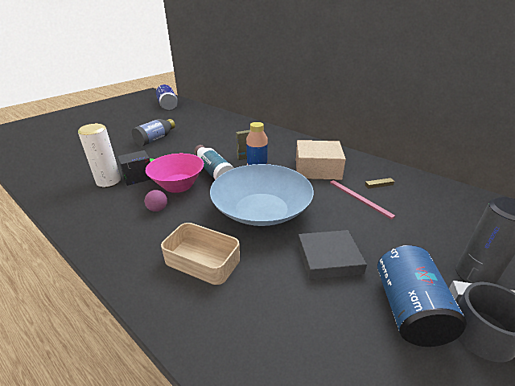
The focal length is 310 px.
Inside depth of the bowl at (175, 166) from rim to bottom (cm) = 4.1
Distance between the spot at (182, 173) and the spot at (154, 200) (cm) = 14.8
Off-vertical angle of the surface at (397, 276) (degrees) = 38
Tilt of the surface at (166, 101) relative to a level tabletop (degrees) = 90
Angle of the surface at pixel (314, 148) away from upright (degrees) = 90
